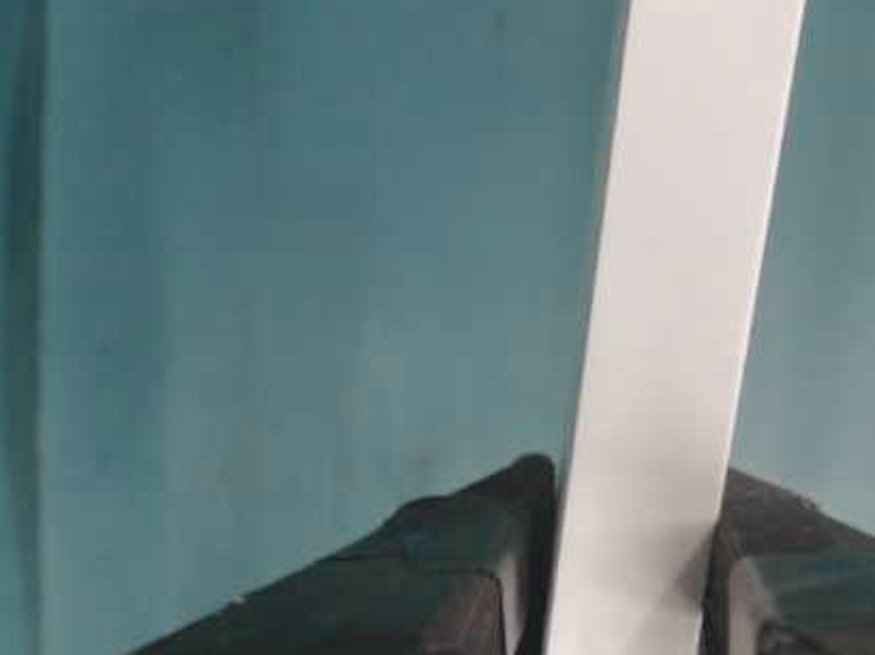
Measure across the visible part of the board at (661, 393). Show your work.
Real size ≈ 1.4 cm
Opposite edges: (580, 383), (737, 403)
Apparent size = sqrt((737 - 580)^2 + (403 - 383)^2) = 158 px
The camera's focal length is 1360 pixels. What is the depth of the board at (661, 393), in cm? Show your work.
Distance from the camera = focal length * real size / apparent size = 1360 * 1.4 / 158 = 12.1 cm
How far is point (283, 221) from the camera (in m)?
0.420
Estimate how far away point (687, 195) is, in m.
0.118
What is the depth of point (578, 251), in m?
0.421
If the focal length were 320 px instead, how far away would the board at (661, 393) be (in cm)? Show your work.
Distance from the camera = focal length * real size / apparent size = 320 * 1.4 / 158 = 2.8 cm
